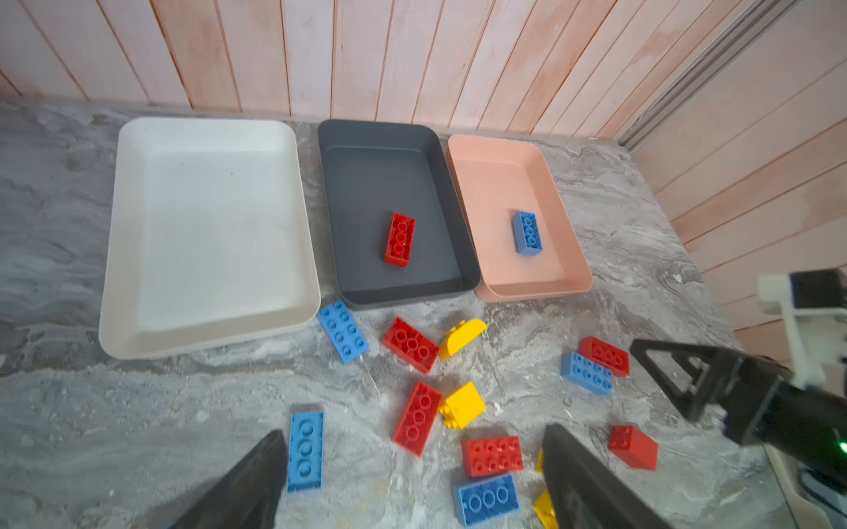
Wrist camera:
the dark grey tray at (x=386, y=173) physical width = 186 millimetres.
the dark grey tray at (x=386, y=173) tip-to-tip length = 264 millimetres.
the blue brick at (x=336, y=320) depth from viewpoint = 338 millimetres.
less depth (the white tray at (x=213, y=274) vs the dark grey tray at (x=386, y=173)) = The white tray.
